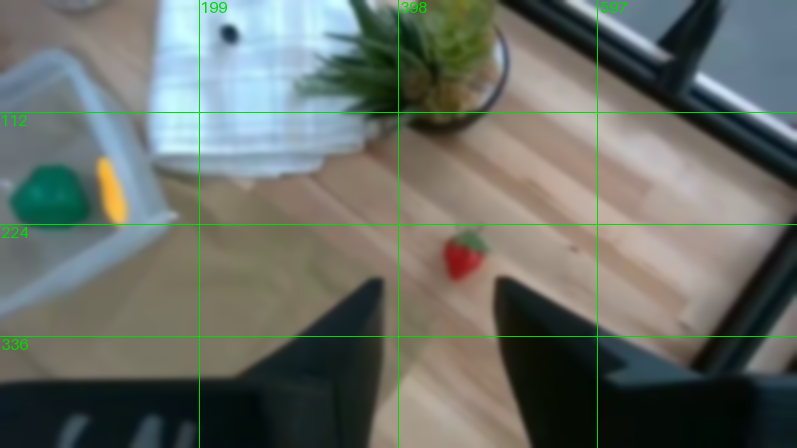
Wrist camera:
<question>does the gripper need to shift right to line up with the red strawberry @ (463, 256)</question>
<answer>Yes</answer>
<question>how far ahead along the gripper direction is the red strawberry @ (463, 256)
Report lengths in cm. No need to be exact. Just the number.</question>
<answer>20</answer>
